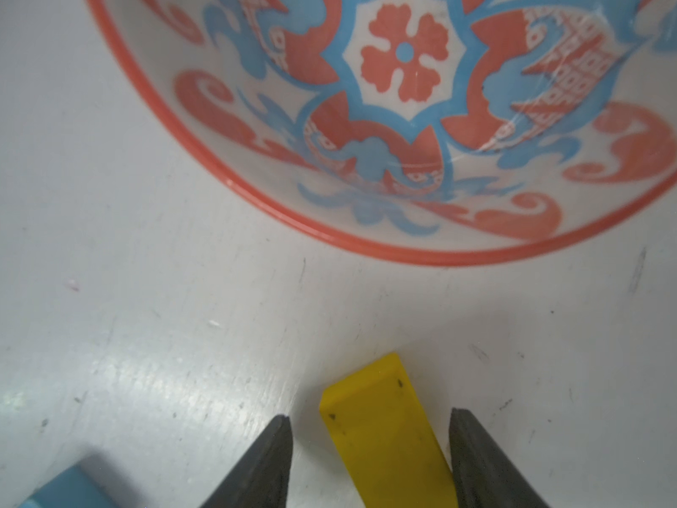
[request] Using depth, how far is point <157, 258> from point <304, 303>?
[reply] 54mm
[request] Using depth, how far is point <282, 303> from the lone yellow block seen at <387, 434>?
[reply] 53mm
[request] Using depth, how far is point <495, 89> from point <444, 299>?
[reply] 70mm
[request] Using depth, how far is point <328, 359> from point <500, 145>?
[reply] 91mm
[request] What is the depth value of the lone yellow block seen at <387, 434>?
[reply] 86mm
